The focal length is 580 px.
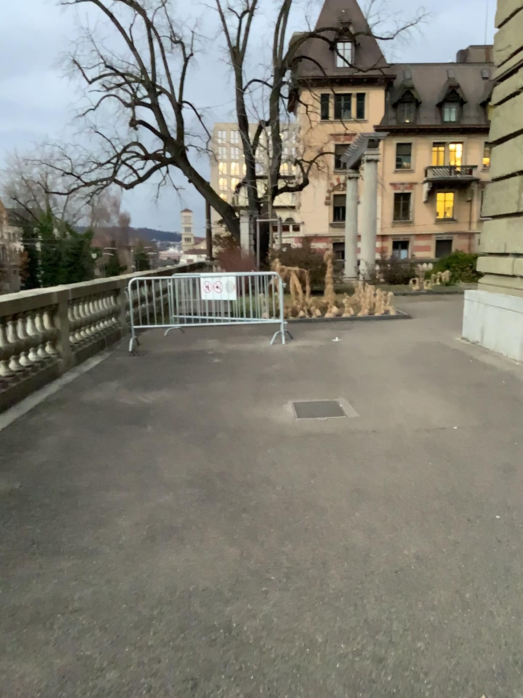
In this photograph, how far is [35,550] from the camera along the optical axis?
9.77 ft

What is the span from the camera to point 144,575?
2697 mm

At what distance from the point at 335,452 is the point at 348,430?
515mm

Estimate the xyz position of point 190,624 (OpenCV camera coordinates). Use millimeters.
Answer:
(-280, 1137, 2326)

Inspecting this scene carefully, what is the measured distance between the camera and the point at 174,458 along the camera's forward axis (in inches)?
168

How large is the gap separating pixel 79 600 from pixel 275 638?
2.96 ft

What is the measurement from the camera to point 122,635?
2.28 metres

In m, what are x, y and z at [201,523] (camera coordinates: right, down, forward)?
(-0.33, 1.01, 3.20)

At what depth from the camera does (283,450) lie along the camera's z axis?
4367 mm

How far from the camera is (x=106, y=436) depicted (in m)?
4.84

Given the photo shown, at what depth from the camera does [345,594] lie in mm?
2473

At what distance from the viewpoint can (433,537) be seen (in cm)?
292

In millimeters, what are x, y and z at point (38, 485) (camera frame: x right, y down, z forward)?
(-1479, 957, 3850)

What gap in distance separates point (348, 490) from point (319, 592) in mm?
1101

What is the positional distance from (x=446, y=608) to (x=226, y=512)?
1.37 m

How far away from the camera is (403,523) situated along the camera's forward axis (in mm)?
3082
